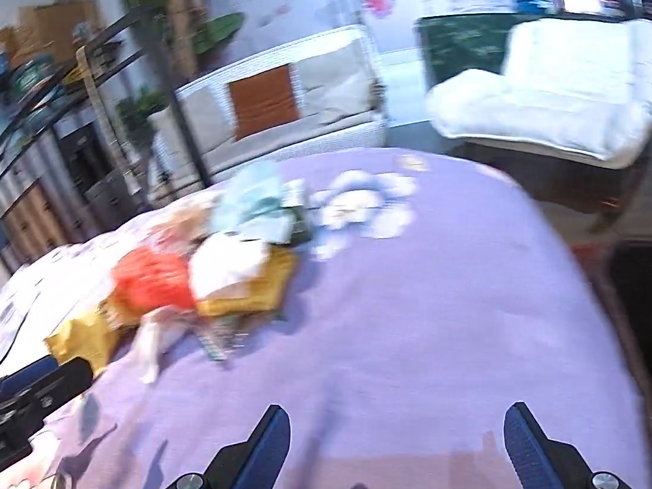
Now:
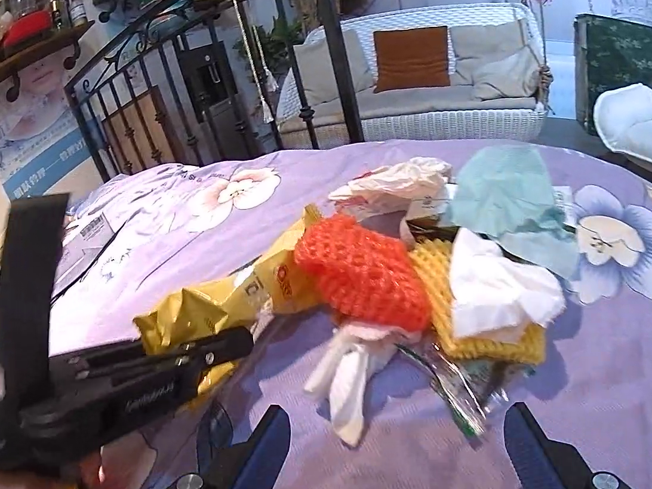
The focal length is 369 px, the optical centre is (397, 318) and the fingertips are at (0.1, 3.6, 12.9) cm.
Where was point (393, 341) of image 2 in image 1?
[177, 317]
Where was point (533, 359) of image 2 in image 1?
[266, 305]
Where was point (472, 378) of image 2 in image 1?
[223, 327]
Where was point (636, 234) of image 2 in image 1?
[376, 195]
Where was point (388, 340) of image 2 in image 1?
[170, 317]
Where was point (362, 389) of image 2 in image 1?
[155, 350]
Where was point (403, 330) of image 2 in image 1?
[177, 307]
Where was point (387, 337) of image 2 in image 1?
[164, 314]
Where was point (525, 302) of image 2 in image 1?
[240, 266]
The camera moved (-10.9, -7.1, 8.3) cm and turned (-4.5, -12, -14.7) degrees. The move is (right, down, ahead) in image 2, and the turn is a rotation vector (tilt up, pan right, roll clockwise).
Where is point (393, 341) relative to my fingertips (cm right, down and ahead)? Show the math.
Same point in image 1: (177, 317)
Lens distortion: too large to triangulate
Depth: about 19.4 cm
Right of the camera = (x - centre x) * depth / focal length = (393 - 397) * 19.4 / 369 = -0.2 cm
Down from the camera = (y - centre y) * depth / focal length = (341 - 318) * 19.4 / 369 = 1.2 cm
From the fingertips = (right, down, depth) - fingertips = (-0.2, 1.2, 19.4) - (0.1, 3.6, 12.9) = (-0.3, -2.4, 6.5) cm
Is that point where the fingertips would close? no
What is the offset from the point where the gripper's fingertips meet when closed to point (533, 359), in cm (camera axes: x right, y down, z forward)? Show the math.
Same point in image 1: (266, 305)
Lens distortion: too large to triangulate
Depth: about 19.4 cm
Right of the camera: about 7.5 cm
Down from the camera: about 2.3 cm
From the fingertips = (right, down, depth) - fingertips = (7.5, 2.3, 19.4) - (0.1, 3.6, 12.9) = (7.4, -1.3, 6.5) cm
Is that point where the fingertips would close? no
